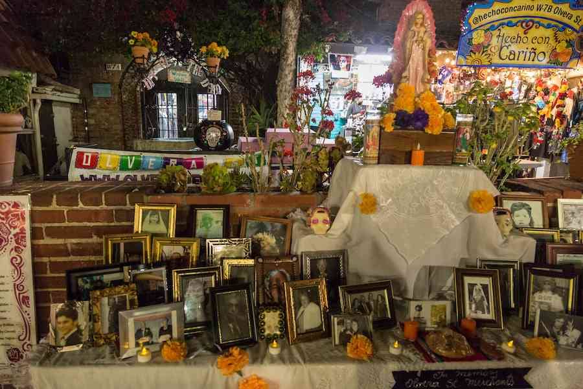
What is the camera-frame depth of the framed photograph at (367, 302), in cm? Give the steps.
Edges: (339, 304), (393, 304)
Physical span parallel to the image plane ≈ 26.3 cm
Span in pixels = 393 - 339 = 54 px
Focal length ≈ 360 px
Depth = focal length · physical span / span in pixels = 360 · 26.3 / 54 = 175.3 cm
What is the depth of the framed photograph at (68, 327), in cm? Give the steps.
Edges: (67, 301), (67, 347)
Physical span parallel to the image plane ≈ 20.4 cm
Span in pixels = 347 - 301 = 46 px
Depth = focal length · physical span / span in pixels = 360 · 20.4 / 46 = 159.7 cm
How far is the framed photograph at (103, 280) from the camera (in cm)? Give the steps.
Edges: (66, 284), (130, 276)
Physical span parallel to the image plane ≈ 31.6 cm
Span in pixels = √((130 - 66)² + (284 - 276)²) = 64 px
Depth = focal length · physical span / span in pixels = 360 · 31.6 / 64 = 177.8 cm
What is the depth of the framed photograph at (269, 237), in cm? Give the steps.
Edges: (240, 236), (291, 236)
Physical span parallel to the image plane ≈ 28.8 cm
Span in pixels = 291 - 240 = 51 px
Depth = focal length · physical span / span in pixels = 360 · 28.8 / 51 = 203.3 cm
